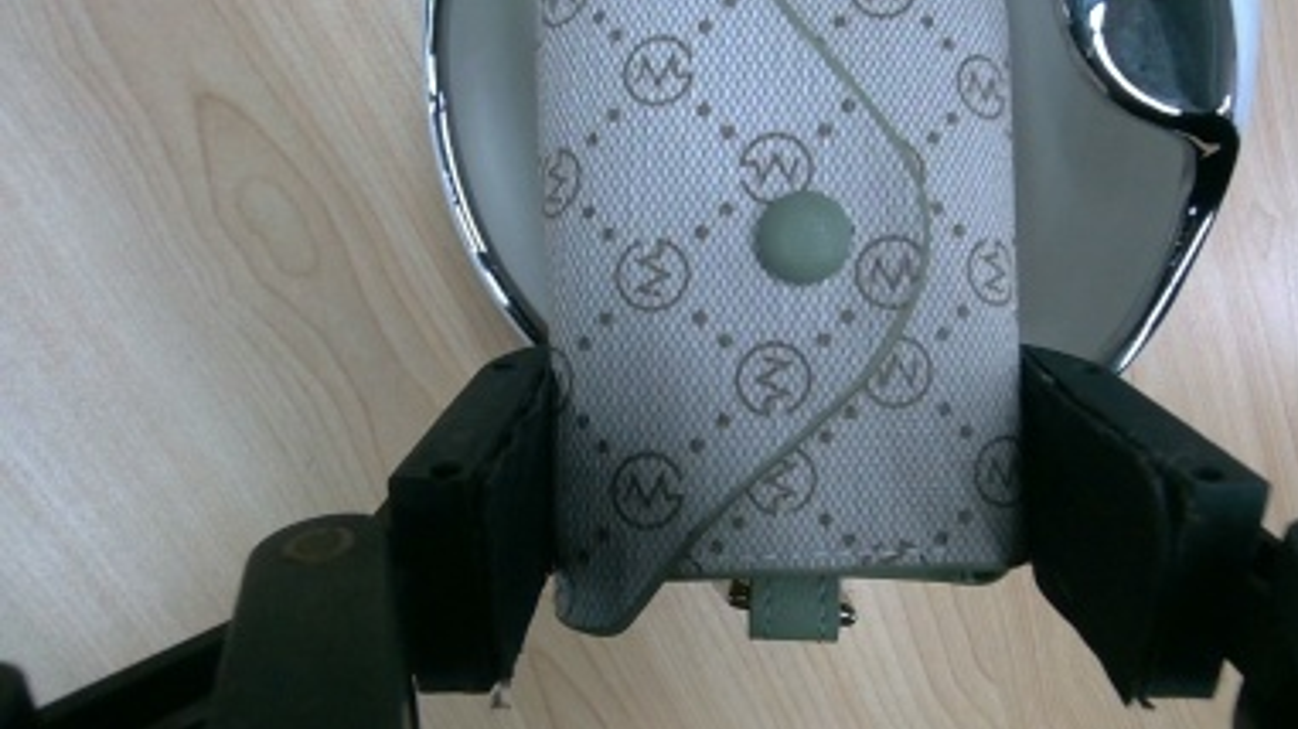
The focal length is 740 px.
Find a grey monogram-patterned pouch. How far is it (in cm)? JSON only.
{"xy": [778, 260], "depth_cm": 7.6}
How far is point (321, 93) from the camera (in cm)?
17.1
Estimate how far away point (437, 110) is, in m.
0.117
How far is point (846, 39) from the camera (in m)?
0.079
